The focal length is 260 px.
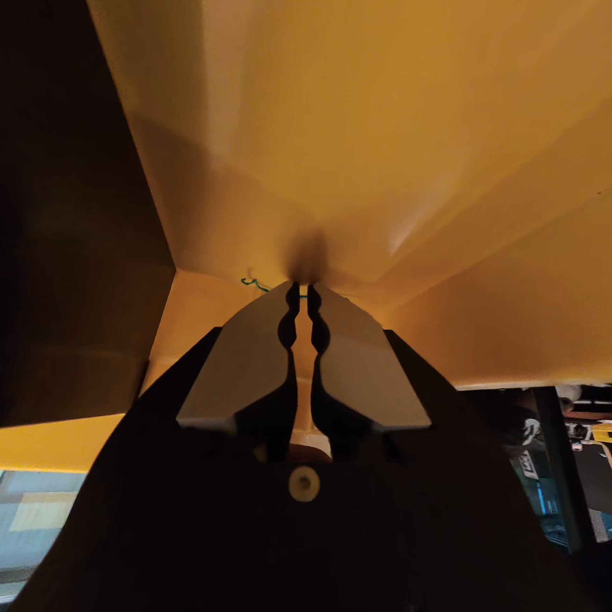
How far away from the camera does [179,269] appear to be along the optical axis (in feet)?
0.46

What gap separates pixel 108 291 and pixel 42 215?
1.30 inches

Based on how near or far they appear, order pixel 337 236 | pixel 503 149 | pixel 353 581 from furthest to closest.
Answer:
1. pixel 337 236
2. pixel 503 149
3. pixel 353 581

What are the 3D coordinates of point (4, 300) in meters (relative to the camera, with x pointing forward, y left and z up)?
(0.043, 0.051, 0.001)

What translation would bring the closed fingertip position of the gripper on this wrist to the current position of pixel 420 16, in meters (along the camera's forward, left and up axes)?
(-0.098, -0.020, 0.040)

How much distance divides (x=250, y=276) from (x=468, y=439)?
0.375ft

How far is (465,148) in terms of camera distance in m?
0.07

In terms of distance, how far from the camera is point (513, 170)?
0.07m

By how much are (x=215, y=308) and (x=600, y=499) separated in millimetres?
2792

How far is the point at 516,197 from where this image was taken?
0.08 meters

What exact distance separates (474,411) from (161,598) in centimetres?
7.2

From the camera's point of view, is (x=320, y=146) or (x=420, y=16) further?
(x=320, y=146)

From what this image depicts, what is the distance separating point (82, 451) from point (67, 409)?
0.06 metres

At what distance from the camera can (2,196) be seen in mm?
39

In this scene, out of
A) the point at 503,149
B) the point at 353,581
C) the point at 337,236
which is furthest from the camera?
the point at 337,236

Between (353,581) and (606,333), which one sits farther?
(606,333)

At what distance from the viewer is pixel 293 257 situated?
118 mm

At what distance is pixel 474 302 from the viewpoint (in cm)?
11.0

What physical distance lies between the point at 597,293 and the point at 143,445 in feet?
0.42

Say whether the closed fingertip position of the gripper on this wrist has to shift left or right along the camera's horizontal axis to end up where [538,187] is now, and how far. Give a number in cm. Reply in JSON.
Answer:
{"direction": "right", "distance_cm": 6.6}

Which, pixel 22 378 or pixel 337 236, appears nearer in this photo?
pixel 22 378

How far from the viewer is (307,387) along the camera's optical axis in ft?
0.48

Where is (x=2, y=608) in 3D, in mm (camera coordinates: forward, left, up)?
(2384, 2816, -2804)

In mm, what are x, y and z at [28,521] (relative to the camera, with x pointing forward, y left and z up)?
(3191, 3444, -2676)

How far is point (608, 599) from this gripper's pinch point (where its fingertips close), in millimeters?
337

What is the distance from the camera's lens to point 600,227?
0.07 metres

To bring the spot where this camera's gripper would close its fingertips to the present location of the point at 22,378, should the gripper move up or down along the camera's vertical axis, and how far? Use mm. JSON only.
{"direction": "down", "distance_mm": 25}
